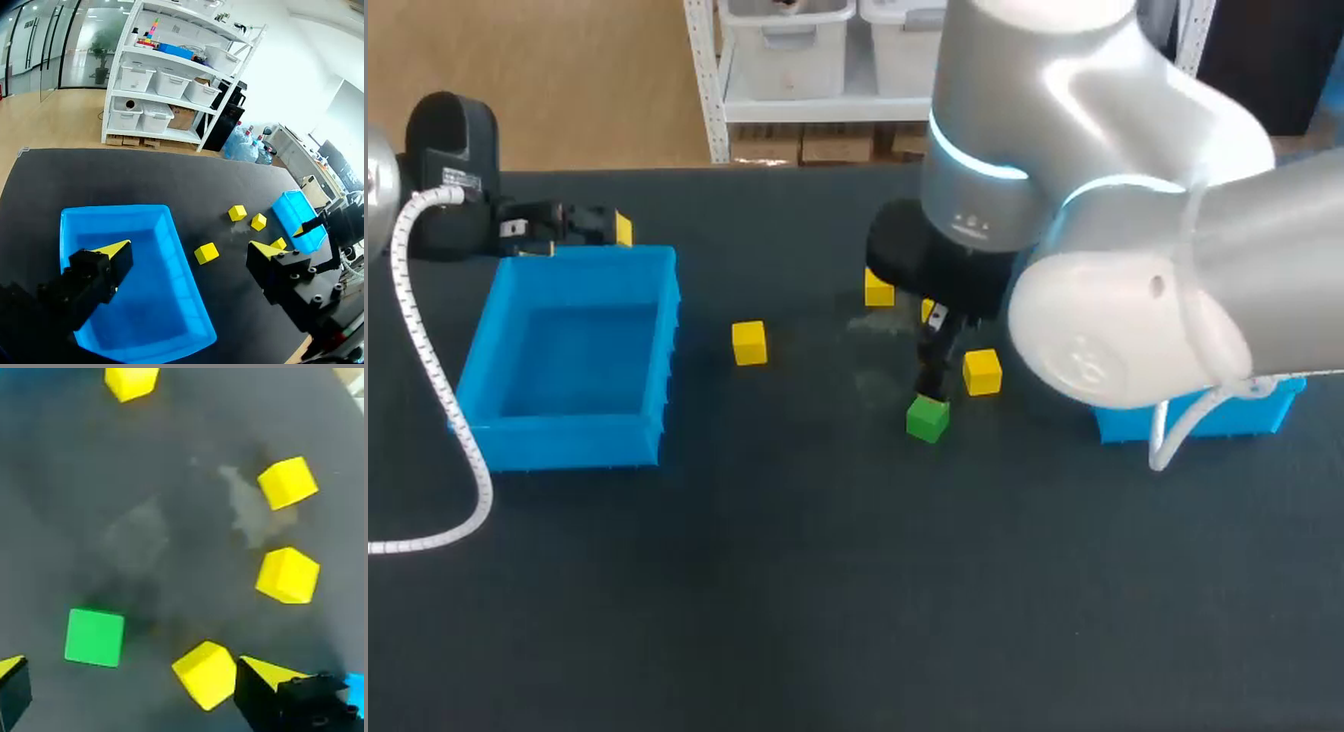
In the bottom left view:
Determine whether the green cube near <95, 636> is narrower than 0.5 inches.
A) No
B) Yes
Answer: A
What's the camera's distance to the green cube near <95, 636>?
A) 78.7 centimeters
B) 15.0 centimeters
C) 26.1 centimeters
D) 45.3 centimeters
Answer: B
